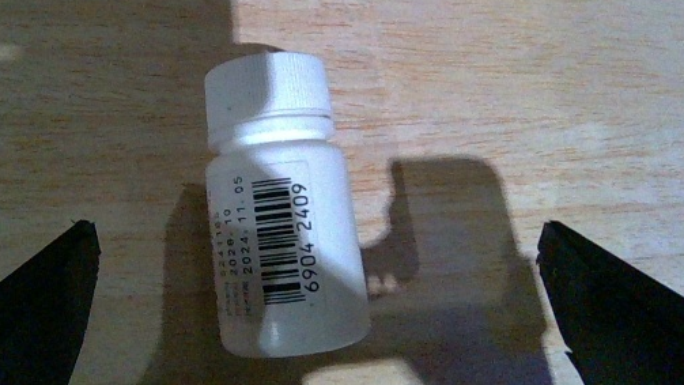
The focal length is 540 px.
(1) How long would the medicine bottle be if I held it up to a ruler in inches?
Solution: 2.1
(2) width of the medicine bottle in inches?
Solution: 1.1
